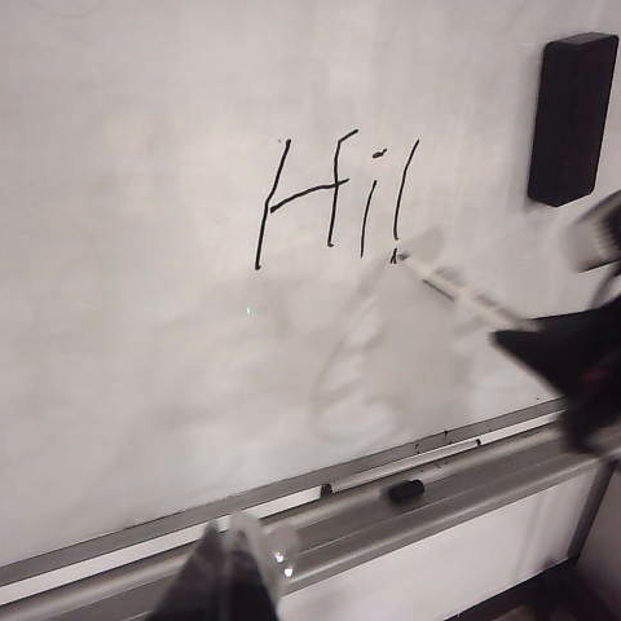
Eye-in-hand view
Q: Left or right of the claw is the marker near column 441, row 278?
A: right
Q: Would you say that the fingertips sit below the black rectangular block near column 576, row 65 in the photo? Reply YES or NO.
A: YES
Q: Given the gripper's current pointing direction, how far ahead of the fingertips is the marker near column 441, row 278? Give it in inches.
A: 11.2 in
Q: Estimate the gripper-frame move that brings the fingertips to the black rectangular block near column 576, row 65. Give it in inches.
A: right by 8.6 in, up by 5.6 in, forward by 12.2 in
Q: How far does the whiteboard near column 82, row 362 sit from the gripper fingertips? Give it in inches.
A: 7.5 in
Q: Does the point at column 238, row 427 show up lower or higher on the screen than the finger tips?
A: higher
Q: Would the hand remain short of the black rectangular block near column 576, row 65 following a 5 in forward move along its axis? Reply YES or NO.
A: YES
